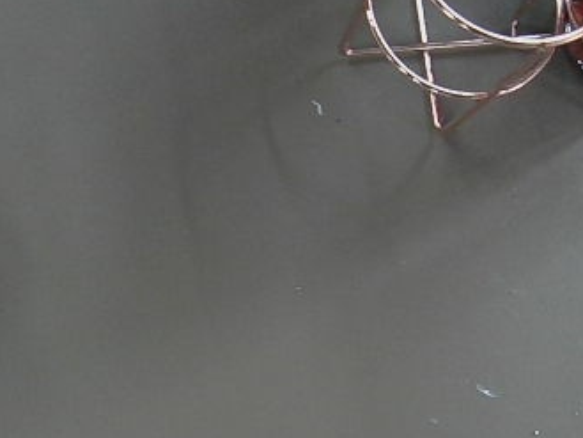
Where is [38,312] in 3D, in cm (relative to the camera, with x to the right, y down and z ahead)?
(-11.4, 4.2, 36.6)

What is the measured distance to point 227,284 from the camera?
14.98 inches

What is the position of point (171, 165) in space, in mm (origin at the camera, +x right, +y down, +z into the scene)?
(-56, -25, 387)

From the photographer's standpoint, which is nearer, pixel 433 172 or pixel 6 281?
pixel 6 281

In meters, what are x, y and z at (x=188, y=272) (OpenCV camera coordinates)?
(-0.047, 0.025, 0.379)

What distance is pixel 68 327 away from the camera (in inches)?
14.46

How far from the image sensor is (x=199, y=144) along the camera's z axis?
0.39 metres

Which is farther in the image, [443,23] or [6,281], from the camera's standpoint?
[443,23]

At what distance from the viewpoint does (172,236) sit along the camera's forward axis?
38.1 cm

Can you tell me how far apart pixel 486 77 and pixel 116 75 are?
0.592 feet

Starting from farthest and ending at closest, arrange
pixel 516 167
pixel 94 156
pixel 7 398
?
pixel 516 167 → pixel 94 156 → pixel 7 398

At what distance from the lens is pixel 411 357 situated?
15.20 inches

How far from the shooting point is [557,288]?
1.321 ft

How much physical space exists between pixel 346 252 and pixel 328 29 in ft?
0.36

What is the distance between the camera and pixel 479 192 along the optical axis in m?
0.41

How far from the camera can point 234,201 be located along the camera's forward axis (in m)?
0.39

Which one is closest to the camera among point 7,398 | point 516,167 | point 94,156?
point 7,398

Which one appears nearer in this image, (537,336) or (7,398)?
(7,398)

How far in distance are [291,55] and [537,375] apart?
0.19 m

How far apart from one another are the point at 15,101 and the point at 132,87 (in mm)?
54

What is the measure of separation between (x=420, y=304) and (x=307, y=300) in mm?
55

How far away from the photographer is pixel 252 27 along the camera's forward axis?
0.40m

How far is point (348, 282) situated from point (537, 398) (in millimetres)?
107
